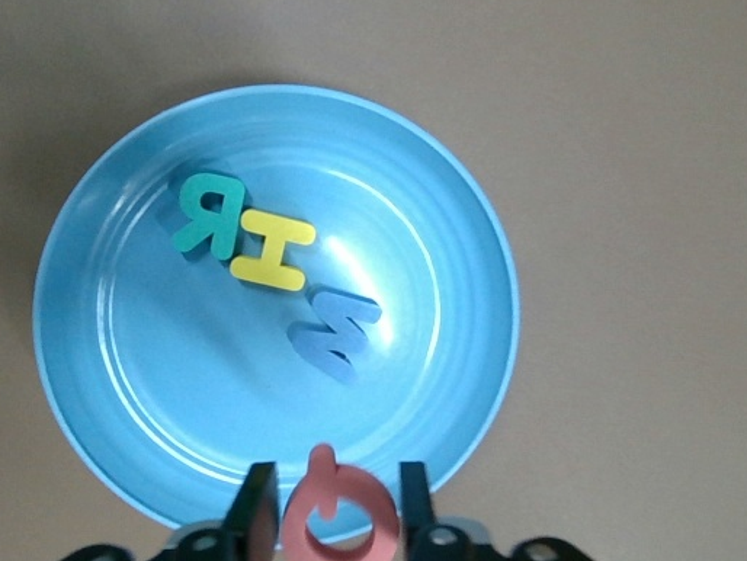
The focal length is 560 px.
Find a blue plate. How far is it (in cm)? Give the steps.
Pixel: (179, 384)
Opposite edges: (36, 330), (512, 265)
Span in the image = sqrt((512 - 36)^2 + (330 - 265)^2) = 480 px
True span: about 19.2 cm
Distance = focal length * true span / span in the image = 560 * 19.2 / 480 = 22.4 cm
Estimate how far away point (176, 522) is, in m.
0.239
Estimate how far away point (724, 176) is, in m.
0.273
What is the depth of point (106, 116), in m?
0.225
